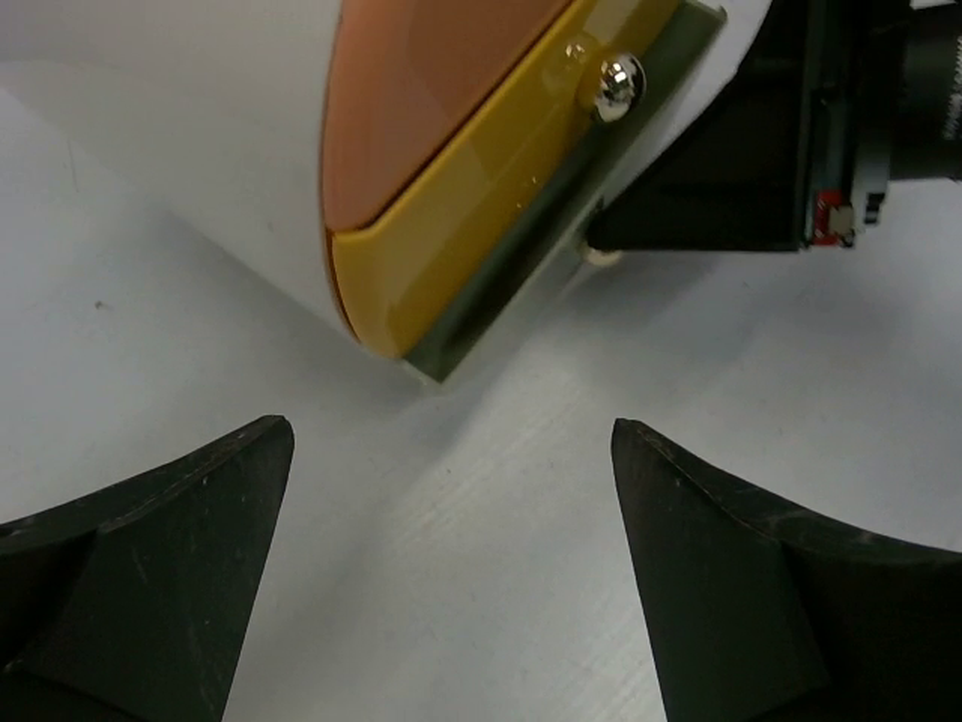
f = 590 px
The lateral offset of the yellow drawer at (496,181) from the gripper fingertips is 13 millimetres right.
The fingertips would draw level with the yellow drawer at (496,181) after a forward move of 73 millimetres.
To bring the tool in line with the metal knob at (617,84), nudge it right.
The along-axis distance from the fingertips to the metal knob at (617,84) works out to 108 millimetres.
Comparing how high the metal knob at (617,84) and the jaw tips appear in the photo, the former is higher.
